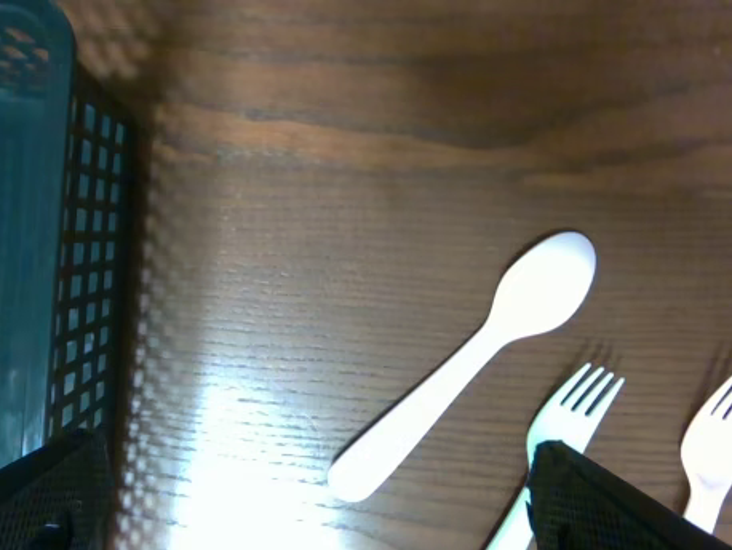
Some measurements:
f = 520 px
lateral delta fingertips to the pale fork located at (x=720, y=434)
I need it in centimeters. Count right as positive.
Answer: 17.8
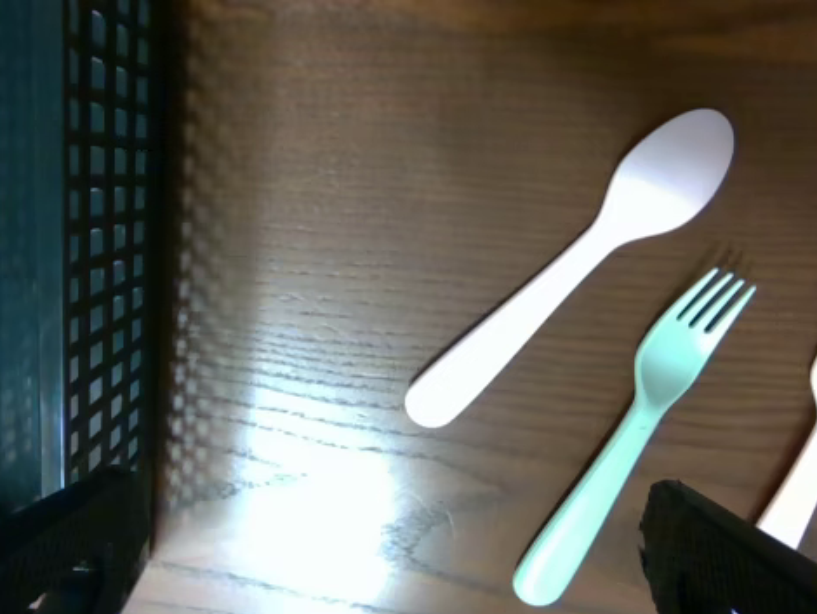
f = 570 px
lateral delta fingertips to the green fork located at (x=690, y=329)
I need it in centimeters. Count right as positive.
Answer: 11.5
